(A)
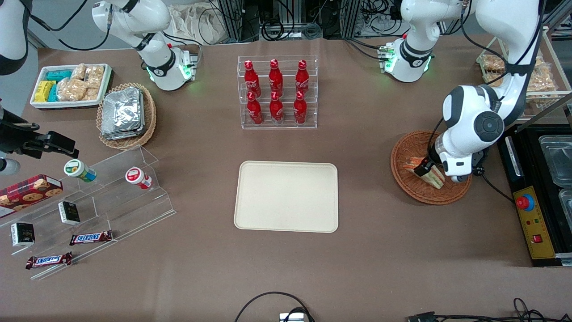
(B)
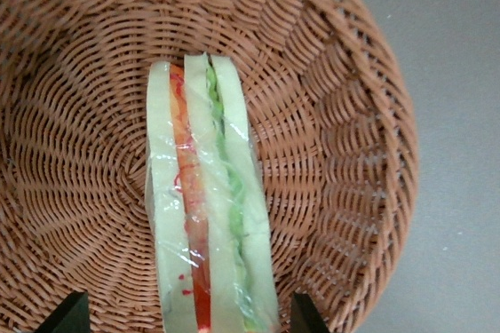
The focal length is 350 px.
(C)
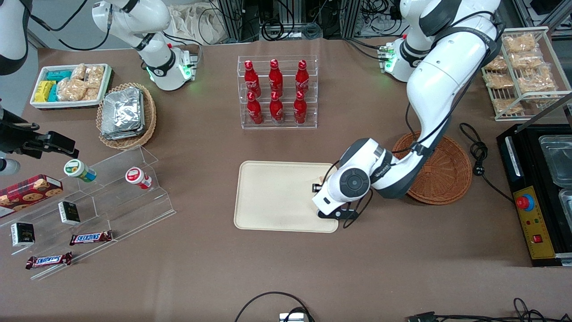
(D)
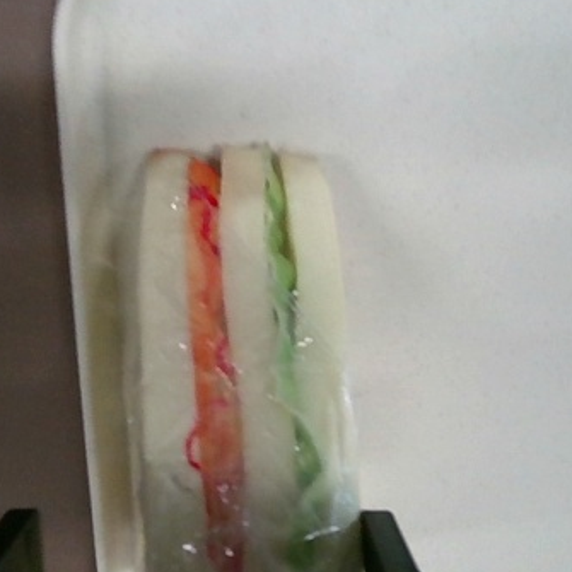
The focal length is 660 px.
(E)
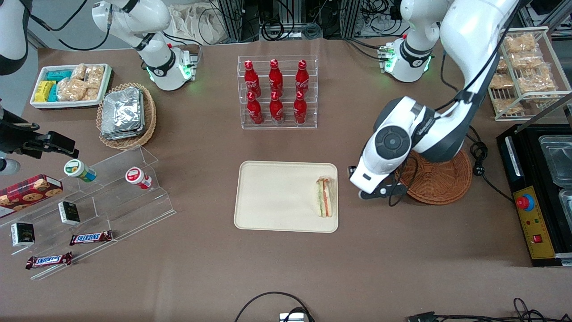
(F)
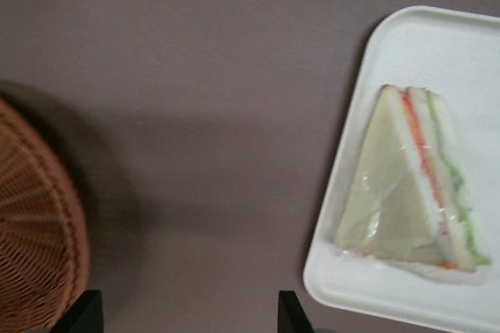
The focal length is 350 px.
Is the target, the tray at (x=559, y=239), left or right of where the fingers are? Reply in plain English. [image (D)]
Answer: Measured against the claw, the tray at (x=559, y=239) lies right.
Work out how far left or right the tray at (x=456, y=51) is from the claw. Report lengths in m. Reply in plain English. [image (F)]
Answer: In the left-right direction, the tray at (x=456, y=51) is displaced from the claw by 0.203 meters right.
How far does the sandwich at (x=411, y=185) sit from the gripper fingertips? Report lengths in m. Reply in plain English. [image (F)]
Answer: From the end effector fingertips to the sandwich at (x=411, y=185) it is 0.189 meters.
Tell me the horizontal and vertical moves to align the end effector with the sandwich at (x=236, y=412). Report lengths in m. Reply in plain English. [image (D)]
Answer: Along its own axes, the gripper should go toward the sandwich at (x=236, y=412) by 0.008 meters right and 0.037 meters up.
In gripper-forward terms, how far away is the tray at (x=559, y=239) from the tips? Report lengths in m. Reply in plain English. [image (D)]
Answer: Along where the gripper points, the separation between its tips and the tray at (x=559, y=239) is 0.056 meters.
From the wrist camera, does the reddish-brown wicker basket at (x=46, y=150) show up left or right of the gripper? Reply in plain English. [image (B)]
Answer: The side of the gripper that the reddish-brown wicker basket at (x=46, y=150) is on is the left.
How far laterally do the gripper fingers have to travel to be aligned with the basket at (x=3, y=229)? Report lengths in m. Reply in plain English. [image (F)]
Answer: In the left-right direction, the basket at (x=3, y=229) is displaced from the claw by 0.205 meters left.
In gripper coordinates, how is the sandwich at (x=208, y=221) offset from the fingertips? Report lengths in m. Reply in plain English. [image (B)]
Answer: The three-part move needed to put the fingertips on the sandwich at (x=208, y=221) is 0.008 meters right, 0.042 meters up and 0.014 meters back.
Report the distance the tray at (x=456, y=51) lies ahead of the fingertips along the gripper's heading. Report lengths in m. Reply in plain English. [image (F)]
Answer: The along-axis distance from the fingertips to the tray at (x=456, y=51) works out to 0.134 meters.
